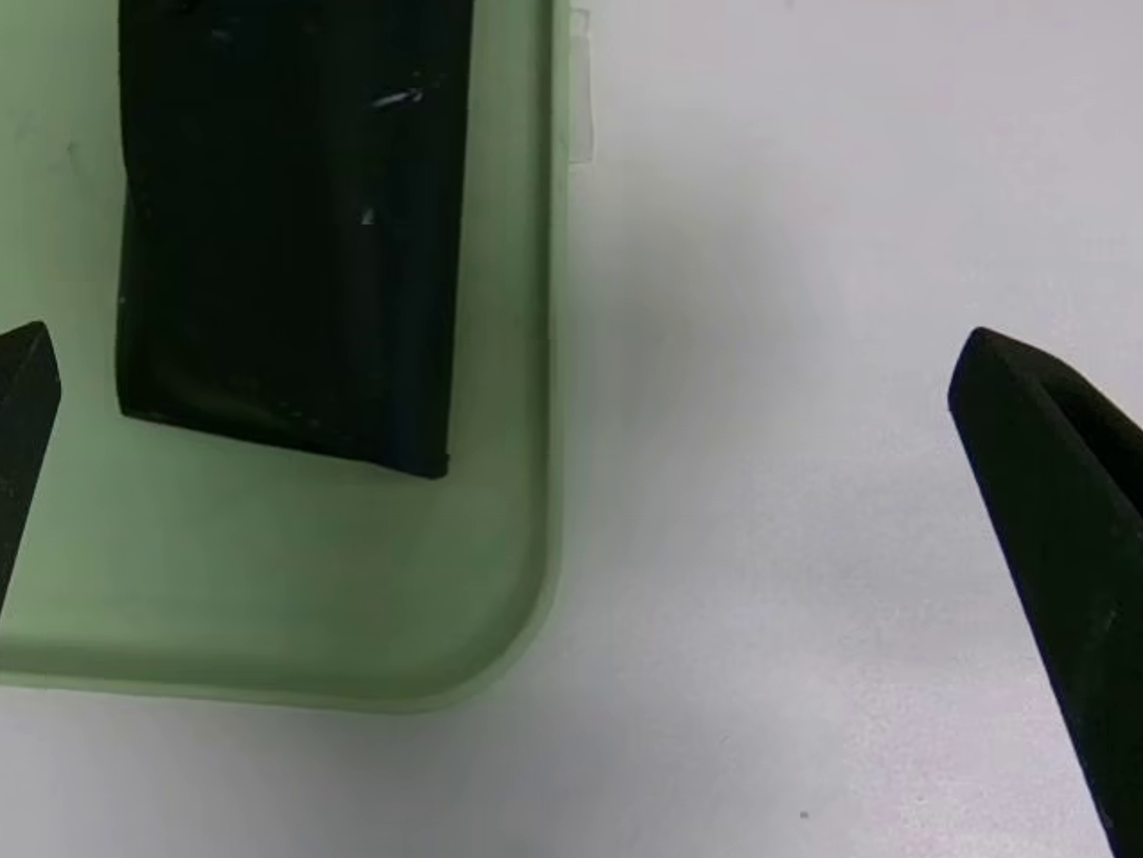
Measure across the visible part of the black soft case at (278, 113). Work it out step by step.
Physical size ≈ 6.6 cm
Endpoints: (121, 107), (467, 122)
Apparent size = √((467 − 121)² + (122 − 107)²) = 346 px
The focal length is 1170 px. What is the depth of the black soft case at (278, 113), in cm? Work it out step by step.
Depth = focal length × physical size / apparent size = 1170 × 6.6 / 346 = 22.3 cm
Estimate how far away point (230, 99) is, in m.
0.21
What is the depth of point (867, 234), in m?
0.22
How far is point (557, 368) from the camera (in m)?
0.23
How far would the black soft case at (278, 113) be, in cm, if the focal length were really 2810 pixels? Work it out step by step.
Depth = focal length × physical size / apparent size = 2810 × 6.6 / 346 = 53.6 cm
